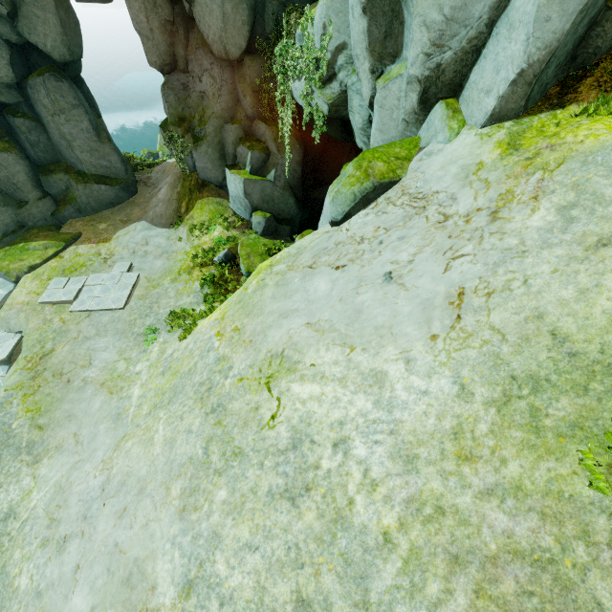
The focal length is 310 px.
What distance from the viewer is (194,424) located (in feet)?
21.9

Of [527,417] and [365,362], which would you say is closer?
[527,417]

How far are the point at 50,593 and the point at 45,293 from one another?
39.8 ft

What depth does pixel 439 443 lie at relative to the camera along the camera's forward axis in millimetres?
4215

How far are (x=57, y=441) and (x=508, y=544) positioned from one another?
489 inches

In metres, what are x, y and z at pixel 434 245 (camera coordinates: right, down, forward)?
(2.34, -1.10, 5.56)

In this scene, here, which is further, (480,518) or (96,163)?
(96,163)

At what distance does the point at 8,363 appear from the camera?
12.6m

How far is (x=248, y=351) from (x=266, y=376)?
1.03m

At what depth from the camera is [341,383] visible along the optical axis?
5.27m

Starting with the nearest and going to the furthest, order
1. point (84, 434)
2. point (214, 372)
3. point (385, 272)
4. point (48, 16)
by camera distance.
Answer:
point (385, 272), point (214, 372), point (84, 434), point (48, 16)

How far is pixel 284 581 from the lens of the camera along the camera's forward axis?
176 inches

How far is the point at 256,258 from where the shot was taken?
1410 cm

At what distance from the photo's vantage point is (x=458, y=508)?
153 inches

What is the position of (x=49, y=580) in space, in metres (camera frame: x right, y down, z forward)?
(-5.85, 6.26, 6.97)

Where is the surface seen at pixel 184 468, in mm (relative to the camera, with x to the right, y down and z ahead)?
(-2506, 3331, 6289)

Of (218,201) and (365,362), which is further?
(218,201)

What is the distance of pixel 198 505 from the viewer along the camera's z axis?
5734mm

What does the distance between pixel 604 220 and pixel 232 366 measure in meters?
6.97

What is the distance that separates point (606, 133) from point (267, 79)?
13.4 metres

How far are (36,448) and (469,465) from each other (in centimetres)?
1268

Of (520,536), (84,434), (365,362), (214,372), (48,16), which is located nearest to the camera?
(520,536)

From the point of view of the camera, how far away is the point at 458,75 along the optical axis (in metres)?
6.46
